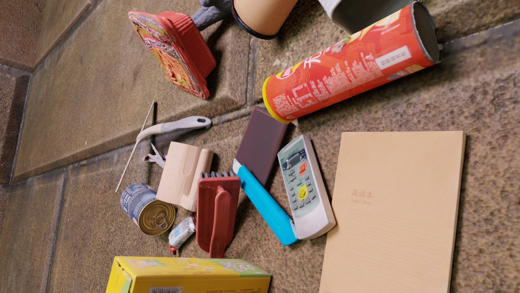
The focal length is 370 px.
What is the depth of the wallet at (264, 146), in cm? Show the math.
Opposite edges: (254, 106), (265, 187)
Real size ≈ 12.8 cm
Apparent size = √((265 - 254)² + (187 - 106)²) = 82 px
Depth = focal length · real size / apparent size = 370 · 12.8 / 82 = 57.8 cm
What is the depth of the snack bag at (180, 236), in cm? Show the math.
Opposite edges: (195, 216), (169, 246)
Real size ≈ 7.4 cm
Apparent size = √((195 - 169)² + (246 - 216)²) = 40 px
Depth = focal length · real size / apparent size = 370 · 7.4 / 40 = 68.5 cm
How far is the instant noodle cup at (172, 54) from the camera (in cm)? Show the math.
Opposite edges: (147, 12), (206, 99)
Real size ≈ 20.4 cm
Apparent size = √((206 - 147)² + (99 - 12)²) = 105 px
Depth = focal length · real size / apparent size = 370 · 20.4 / 105 = 71.9 cm
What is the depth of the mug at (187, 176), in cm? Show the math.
Opposite edges: (192, 145), (176, 204)
Real size ≈ 10.7 cm
Apparent size = √((192 - 176)² + (204 - 145)²) = 61 px
Depth = focal length · real size / apparent size = 370 · 10.7 / 61 = 64.9 cm
